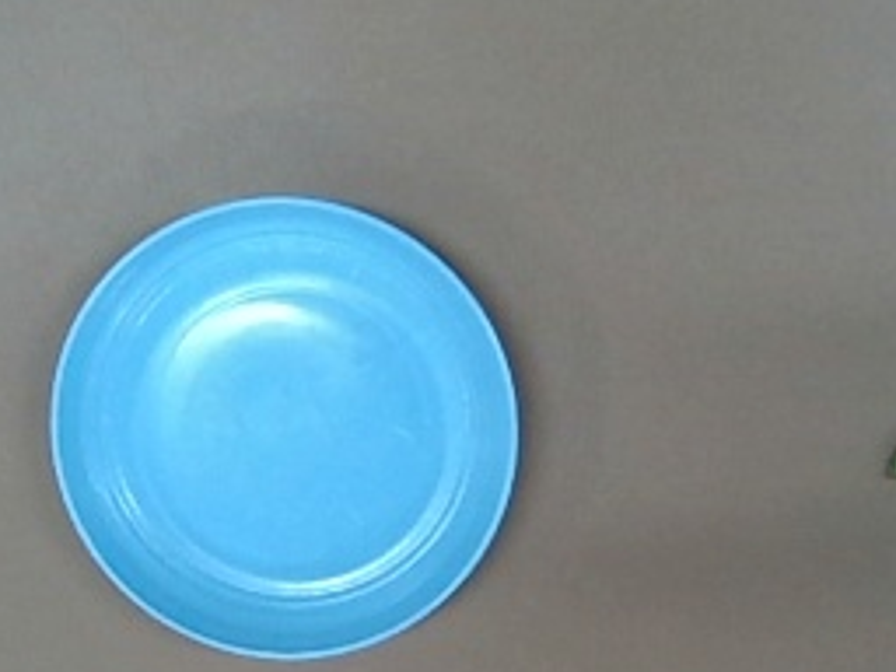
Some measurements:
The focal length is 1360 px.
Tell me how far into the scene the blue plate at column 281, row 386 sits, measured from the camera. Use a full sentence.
In this image, the depth of the blue plate at column 281, row 386 is roughly 59.6 cm.

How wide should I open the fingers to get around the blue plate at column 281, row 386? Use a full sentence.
Edge to edge, the blue plate at column 281, row 386 spans 20.0 cm.

